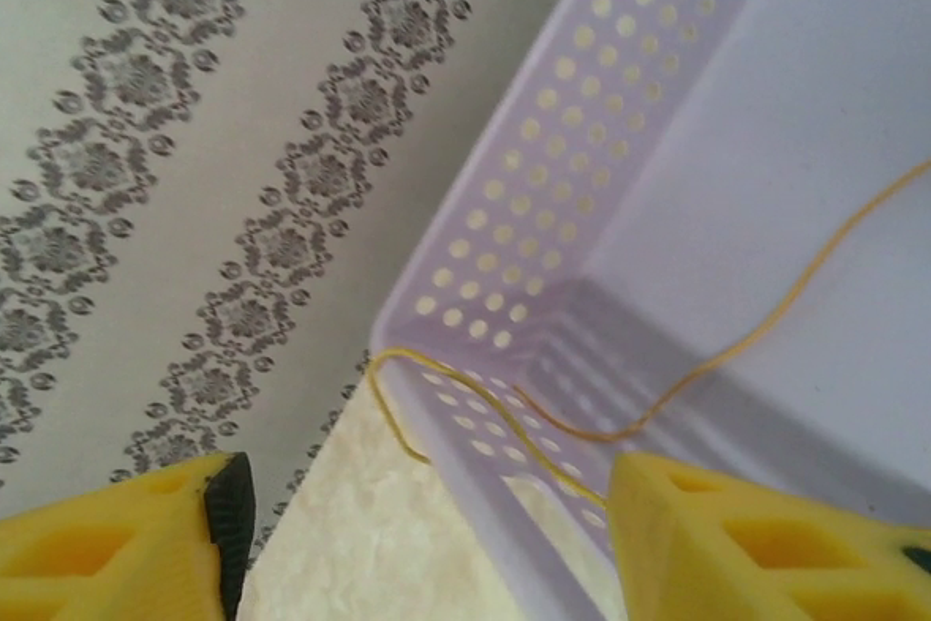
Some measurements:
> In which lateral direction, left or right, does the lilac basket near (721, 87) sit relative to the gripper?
Pretty sure it's right.
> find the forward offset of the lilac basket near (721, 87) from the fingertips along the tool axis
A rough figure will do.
Around 21 centimeters to go.
